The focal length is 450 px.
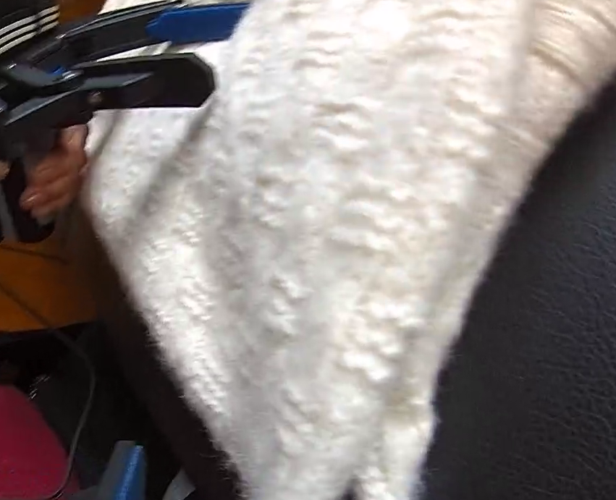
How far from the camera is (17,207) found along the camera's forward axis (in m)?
0.214

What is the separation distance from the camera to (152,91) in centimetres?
14.3

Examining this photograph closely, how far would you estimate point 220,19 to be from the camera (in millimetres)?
183

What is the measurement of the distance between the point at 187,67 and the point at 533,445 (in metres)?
0.152

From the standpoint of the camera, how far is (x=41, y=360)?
0.358 m

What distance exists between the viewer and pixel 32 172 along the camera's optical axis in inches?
7.77

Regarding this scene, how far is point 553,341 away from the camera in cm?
10.3

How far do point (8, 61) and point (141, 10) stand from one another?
7.2cm

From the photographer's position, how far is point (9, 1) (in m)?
0.152

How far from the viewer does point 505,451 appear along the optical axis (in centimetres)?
10.2

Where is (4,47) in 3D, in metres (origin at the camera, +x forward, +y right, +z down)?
(0.158, -0.132, -0.104)

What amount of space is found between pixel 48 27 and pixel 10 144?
0.096m

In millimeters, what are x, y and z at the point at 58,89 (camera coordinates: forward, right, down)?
(141, -88, -64)

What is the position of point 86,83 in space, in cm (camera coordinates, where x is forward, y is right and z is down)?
(14.2, -7.7, -6.5)

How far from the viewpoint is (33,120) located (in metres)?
0.131
